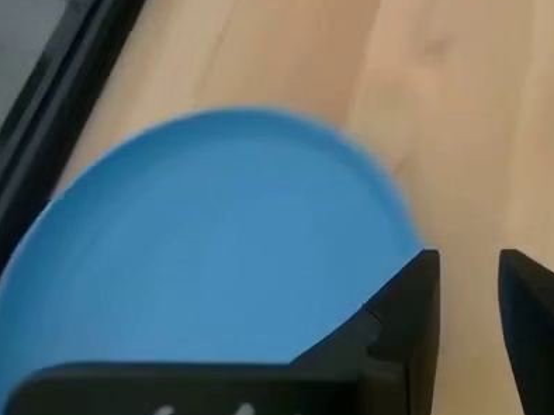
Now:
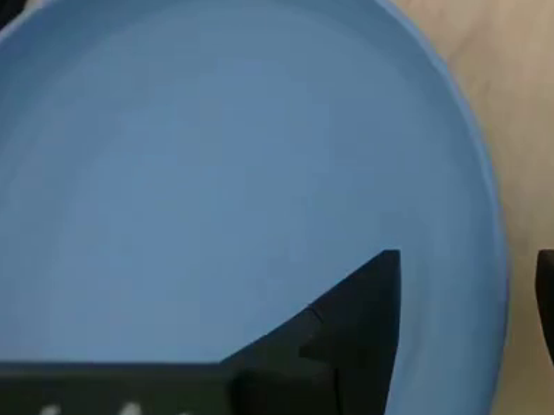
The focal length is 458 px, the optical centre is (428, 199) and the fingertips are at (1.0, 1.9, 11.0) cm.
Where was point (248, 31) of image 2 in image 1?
[256, 169]
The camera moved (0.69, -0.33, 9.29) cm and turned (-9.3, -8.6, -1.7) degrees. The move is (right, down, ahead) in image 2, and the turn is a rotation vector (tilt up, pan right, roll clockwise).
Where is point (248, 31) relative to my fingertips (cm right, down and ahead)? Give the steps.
In image 1: (256, 169)
Lens distortion: small
With the camera's turn undone = (256, 169) rotated by (9.3, 8.6, 1.7) degrees = (330, 92)
Parallax in x = 330 - 248 = 82 px
Pixels from centre = 330 - 428 = -98 px
Depth = (focal length × move right - pixels from centre × move ahead) / parallax = (458 × 0.69 - (-98) × 9.29) / 82 = (316.02 - (-910.42)) / 82 = 1226.44 / 82 = 15.0 cm
Right of the camera = (x - centre x) × depth / focal length = (248 - 428) × 15.0 / 458 = -5.9 cm
Down from the camera = (y - centre y) × depth / focal length = (31 - 199) × 15.0 / 458 = -5.5 cm
From the fingertips = (right, down, depth) - fingertips = (-5.9, -5.5, 15.0) - (1.0, 1.9, 11.0) = (-6.9, -7.4, 4.0) cm
Between the fingers? no
